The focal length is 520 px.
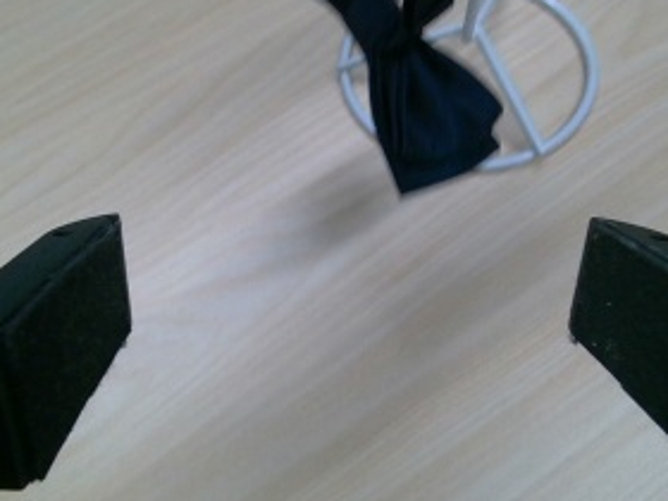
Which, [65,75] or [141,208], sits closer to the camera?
[141,208]

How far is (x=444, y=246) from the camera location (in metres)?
0.248

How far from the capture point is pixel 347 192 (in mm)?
262

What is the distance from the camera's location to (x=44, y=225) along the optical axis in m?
0.265

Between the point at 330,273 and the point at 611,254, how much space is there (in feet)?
0.540

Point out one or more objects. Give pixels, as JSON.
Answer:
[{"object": "dark bow tie", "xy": [423, 99]}]

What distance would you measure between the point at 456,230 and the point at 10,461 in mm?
215

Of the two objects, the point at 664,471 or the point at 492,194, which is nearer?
the point at 664,471

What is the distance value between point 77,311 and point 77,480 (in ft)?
0.590

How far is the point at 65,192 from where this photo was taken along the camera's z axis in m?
0.272

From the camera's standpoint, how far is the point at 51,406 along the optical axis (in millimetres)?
72

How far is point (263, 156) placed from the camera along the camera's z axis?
10.74 inches

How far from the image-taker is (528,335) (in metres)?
0.231

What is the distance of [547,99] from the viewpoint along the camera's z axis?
10.89 inches

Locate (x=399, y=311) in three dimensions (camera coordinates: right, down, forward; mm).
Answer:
(30, 28, 238)

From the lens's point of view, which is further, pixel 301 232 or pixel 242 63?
pixel 242 63

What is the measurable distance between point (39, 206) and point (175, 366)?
12.0cm

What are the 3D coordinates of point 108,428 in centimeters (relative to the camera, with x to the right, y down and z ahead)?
(-9.9, 7.8, 22.5)
